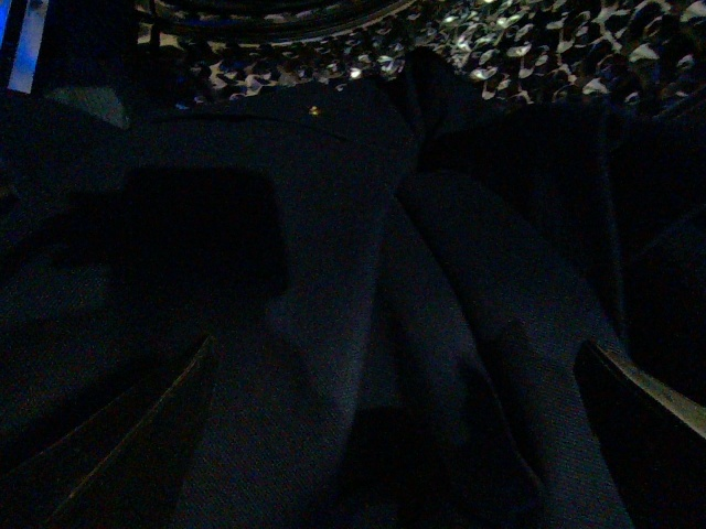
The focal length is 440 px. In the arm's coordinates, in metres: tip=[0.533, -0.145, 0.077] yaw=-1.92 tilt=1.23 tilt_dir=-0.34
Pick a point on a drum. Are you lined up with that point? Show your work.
Drum: pixel (496, 43)
Going straight down, the gripper lands at: (390, 398)
Gap right in the picture ≈ 0.113 m
Gap up in the picture ≈ 0.349 m
Picture right, in the arm's axes = (cos(yaw), sin(yaw)) = (cos(-1.92), sin(-1.92)) = (-0.342, -0.940)
Picture up, in the arm's axes = (-sin(yaw), cos(yaw)) = (0.940, -0.342)
Move = gap right · picture right + gap up · picture up = 0.113 · (-0.342, -0.940) + 0.349 · (0.940, -0.342) = (0.289, -0.226) m
New position = tip + move = (0.533, -0.145) + (0.289, -0.226) = (0.822, -0.371) m
Distance to move = √(0.289² + (-0.226)²) = 0.367 m
Lined up (within 0.02 m)? 0.367 ≥ 0.02, so no
